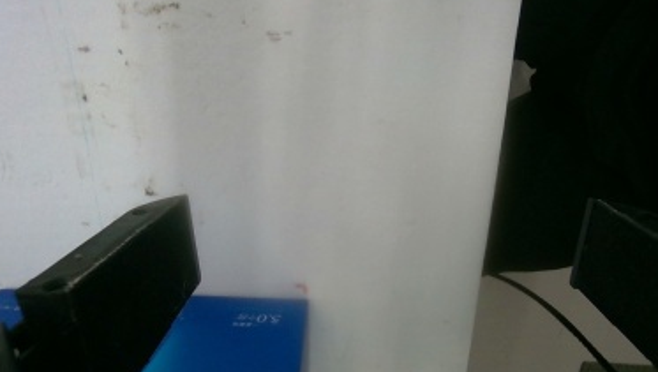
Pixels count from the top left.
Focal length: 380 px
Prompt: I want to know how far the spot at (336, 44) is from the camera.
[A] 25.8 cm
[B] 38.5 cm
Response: A

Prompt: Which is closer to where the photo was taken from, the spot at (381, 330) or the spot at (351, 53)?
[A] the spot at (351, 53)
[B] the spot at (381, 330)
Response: A

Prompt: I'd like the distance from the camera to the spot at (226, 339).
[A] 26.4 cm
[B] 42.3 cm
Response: A

